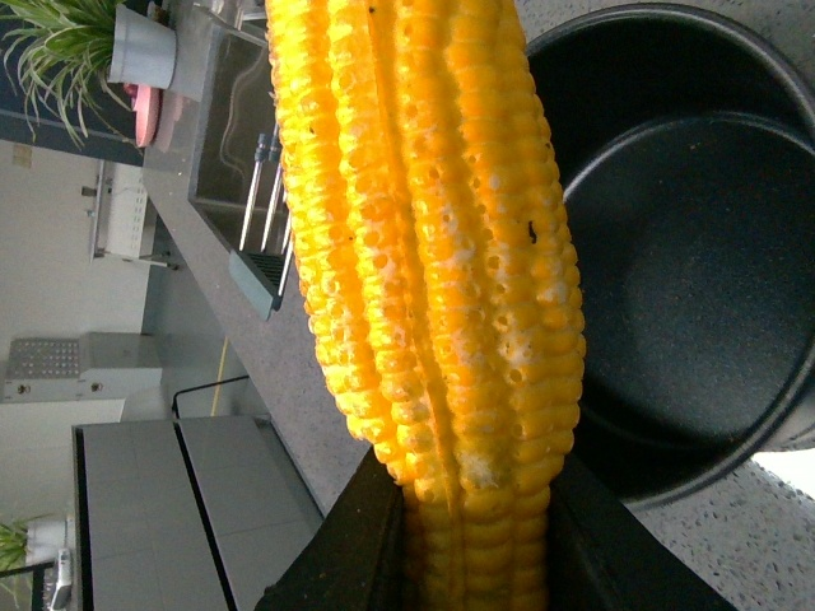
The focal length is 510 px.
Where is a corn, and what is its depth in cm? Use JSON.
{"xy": [434, 253], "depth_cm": 7.0}
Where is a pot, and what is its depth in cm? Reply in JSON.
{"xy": [680, 117], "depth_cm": 22.2}
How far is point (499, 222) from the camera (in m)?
0.071
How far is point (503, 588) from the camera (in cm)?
7.4
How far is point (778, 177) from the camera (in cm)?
19.4
